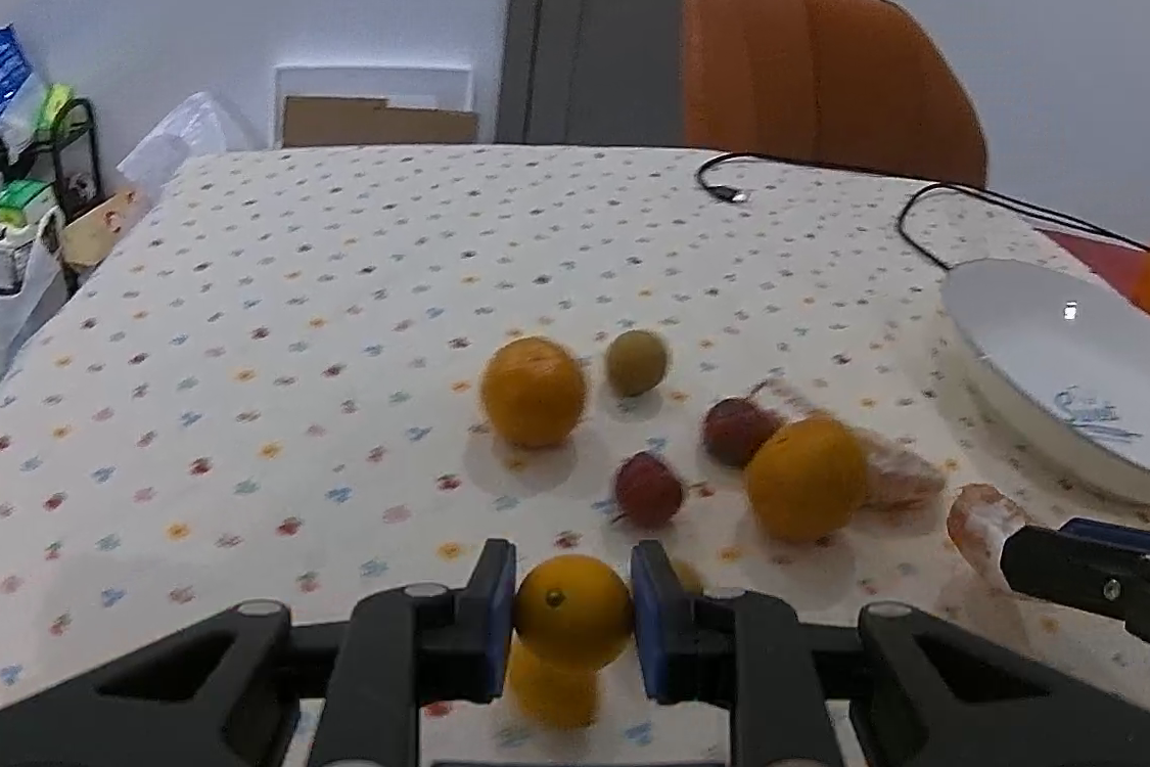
### Compared to 4.1 centimetres, is the dark red fruit at [645, 487] wider? Write 1 for yes and 0 for no.
0

### Compared to 4.9 centimetres, is the brownish-green round fruit at [634, 362] wider? Write 1 for yes and 0 for no.
0

### I'm trying to figure out if the white plate or the brownish-green round fruit at [634, 362] is closer to the camera. Which?
the brownish-green round fruit

